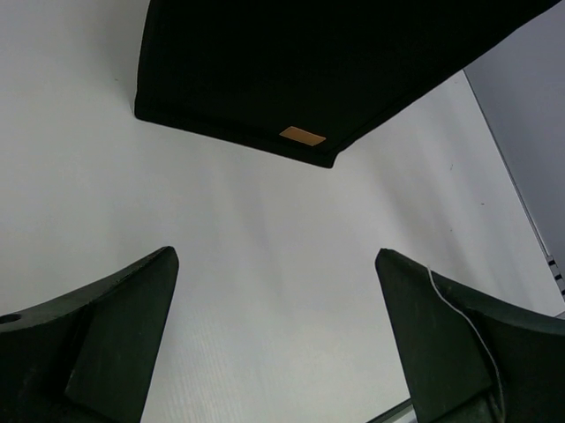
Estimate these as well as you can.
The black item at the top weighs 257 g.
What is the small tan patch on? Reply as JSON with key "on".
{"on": "the black item"}

what is distance of point column 409, row 237 to the camera
Use cm. Number only.
49.6

What's the distance to point column 532, row 258 from the camera position? Use cm. Number only.
62.5

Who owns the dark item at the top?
Can't tell from the photo.

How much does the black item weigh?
The black item weighs 257 g.

Point column 278, row 77 further away than the small tan label @ column 302, row 134?
no

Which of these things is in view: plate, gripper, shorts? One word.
Gripper

What is the distance between the camera and point column 453, row 218? Use cm. Number only.
55.7

